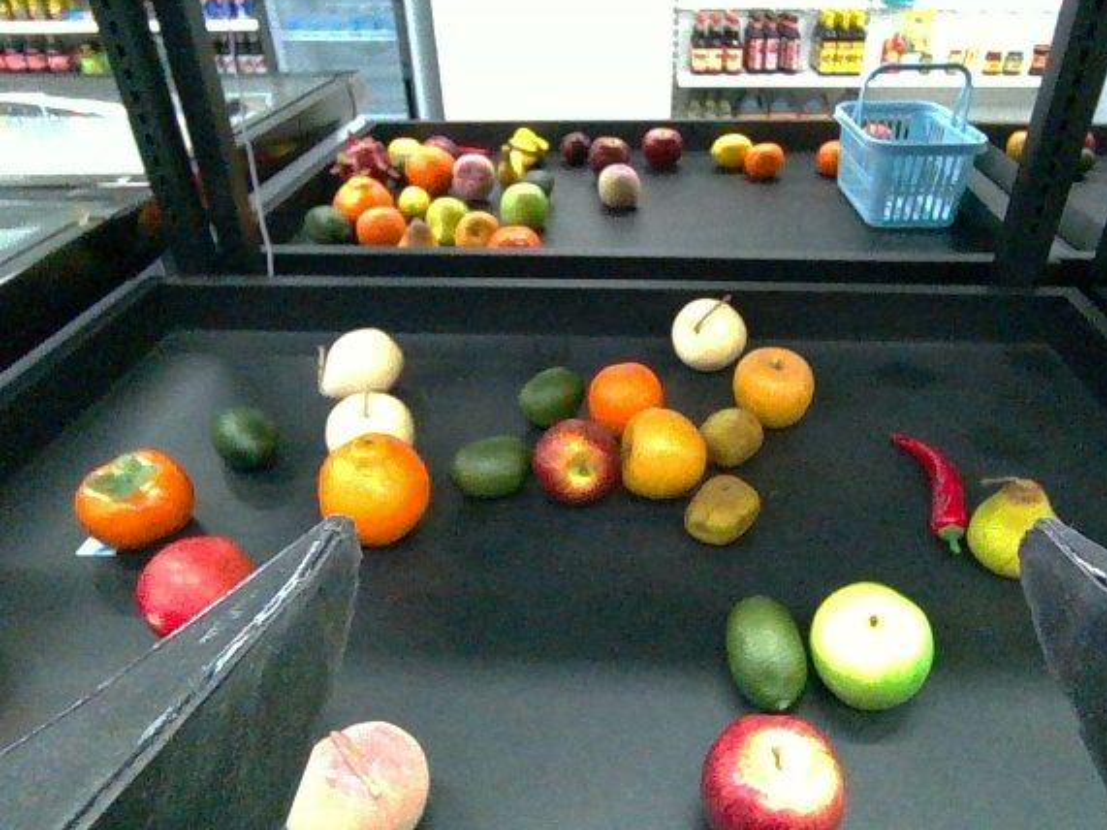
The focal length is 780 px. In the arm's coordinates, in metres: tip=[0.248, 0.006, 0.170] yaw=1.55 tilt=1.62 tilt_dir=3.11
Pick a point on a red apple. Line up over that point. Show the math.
Red apple: pixel (772, 776)
Spot straight below the gripper: below the picture
Gap right in the picture ~ 0.073 m
Gap up in the picture ~ 0.221 m
Picture right, in the arm's axes = (cos(yaw), sin(yaw)) = (cos(1.55), sin(1.55)) = (0.021, 1.000)
Picture up, in the arm's axes = (-sin(yaw), cos(yaw)) = (-1.000, 0.021)
Move = gap right * picture right + gap up * picture up = 0.073 * (0.021, 1.000) + 0.221 * (-1.000, 0.021) = (-0.219, 0.078) m
Target = tip + move = (0.248, 0.006) + (-0.219, 0.078) = (0.029, 0.084) m
Length of the move = sqrt((-0.219)**2 + 0.078**2) = 0.232 m
Lined up already (within 0.02 m)? 0.232 >= 0.02, so no
